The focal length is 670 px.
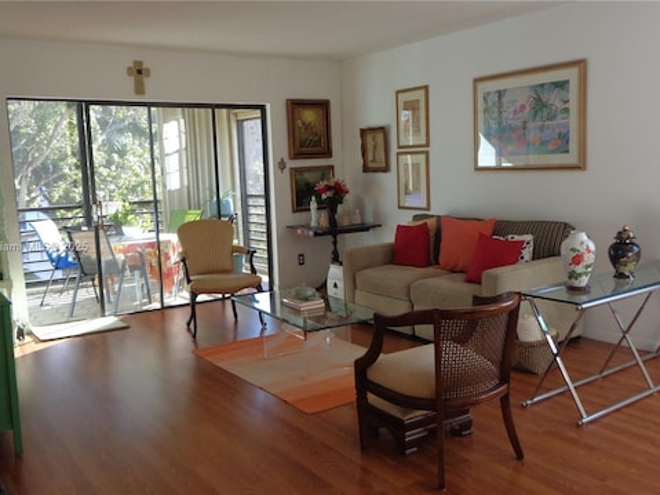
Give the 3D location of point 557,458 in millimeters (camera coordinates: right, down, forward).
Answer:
(1019, 945, 2991)

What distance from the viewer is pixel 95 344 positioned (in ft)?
17.4

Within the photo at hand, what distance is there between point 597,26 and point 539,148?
940mm

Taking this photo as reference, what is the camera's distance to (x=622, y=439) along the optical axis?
316cm

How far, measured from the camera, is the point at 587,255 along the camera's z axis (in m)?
3.51

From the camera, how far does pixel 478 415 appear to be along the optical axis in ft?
11.6

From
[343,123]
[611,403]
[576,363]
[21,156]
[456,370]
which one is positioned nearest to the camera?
[456,370]

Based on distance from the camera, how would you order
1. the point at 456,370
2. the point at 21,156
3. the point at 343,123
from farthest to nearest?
the point at 343,123 > the point at 21,156 > the point at 456,370

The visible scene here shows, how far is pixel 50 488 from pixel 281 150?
4523mm

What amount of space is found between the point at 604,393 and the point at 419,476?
1438mm

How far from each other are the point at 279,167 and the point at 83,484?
4401mm

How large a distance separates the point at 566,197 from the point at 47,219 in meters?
4.29

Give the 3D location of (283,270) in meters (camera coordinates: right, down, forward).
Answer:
(-0.49, 0.25, 7.11)

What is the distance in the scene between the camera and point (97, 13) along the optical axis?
4.64 m

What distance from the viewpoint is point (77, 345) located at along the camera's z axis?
529 centimetres

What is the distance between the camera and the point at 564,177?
4.92 meters

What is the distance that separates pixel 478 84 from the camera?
18.0 ft

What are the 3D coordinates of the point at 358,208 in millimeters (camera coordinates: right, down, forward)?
(308, -409, 7138)

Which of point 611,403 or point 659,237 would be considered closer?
point 611,403

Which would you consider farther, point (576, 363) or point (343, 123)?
point (343, 123)

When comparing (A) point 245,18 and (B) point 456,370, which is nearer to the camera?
(B) point 456,370

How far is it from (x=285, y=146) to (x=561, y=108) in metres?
2.99

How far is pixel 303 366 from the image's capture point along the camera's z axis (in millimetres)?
4512
